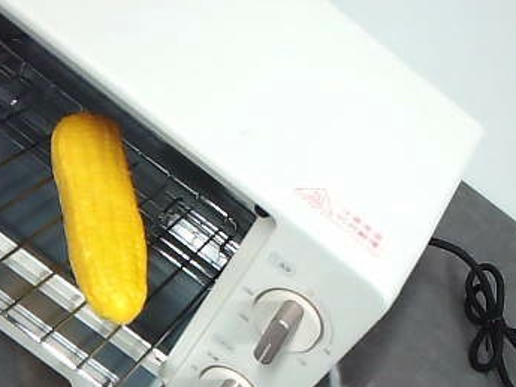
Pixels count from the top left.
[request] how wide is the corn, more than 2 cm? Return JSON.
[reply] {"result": true}
